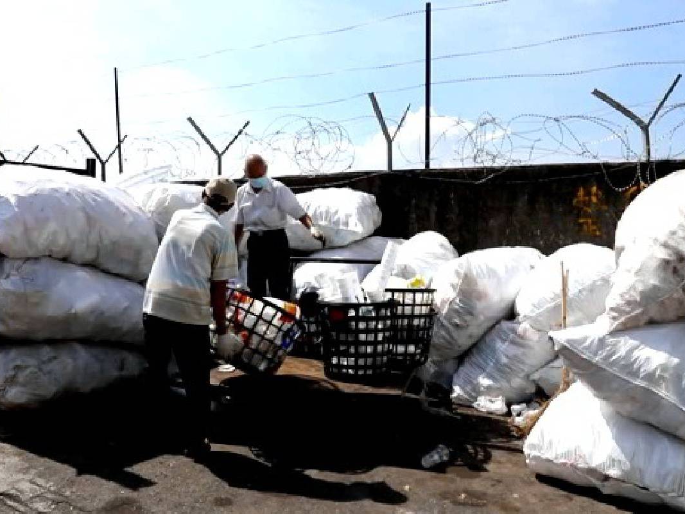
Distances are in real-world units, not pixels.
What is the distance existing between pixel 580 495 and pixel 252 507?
4.41 ft

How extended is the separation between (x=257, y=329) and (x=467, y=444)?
121 cm

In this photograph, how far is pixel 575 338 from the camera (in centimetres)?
278

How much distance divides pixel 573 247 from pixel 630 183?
4.11 feet

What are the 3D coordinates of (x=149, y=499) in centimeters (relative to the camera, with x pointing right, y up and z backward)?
(-78, -98, -270)

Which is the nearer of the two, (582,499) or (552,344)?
(582,499)

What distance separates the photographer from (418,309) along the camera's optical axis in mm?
3757

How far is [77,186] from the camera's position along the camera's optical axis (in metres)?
3.90

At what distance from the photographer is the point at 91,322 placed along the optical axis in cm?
374

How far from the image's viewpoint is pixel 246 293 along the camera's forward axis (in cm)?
347

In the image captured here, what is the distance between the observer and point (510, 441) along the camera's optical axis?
136 inches

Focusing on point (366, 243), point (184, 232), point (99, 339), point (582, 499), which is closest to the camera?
point (582, 499)

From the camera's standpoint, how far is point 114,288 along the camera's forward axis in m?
3.90

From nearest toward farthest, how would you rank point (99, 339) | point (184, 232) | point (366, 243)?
point (184, 232) → point (99, 339) → point (366, 243)

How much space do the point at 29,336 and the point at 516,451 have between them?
261cm

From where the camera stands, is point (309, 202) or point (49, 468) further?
point (309, 202)

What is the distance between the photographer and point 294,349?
17.0ft

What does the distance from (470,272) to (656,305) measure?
5.01 feet

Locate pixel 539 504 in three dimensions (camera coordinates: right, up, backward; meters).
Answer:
(0.79, -0.99, -2.71)

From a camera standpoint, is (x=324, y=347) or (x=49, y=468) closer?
(x=49, y=468)

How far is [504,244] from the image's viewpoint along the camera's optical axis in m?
5.76

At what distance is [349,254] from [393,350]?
2552mm

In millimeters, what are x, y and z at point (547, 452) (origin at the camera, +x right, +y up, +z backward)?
(862, -824, -2851)
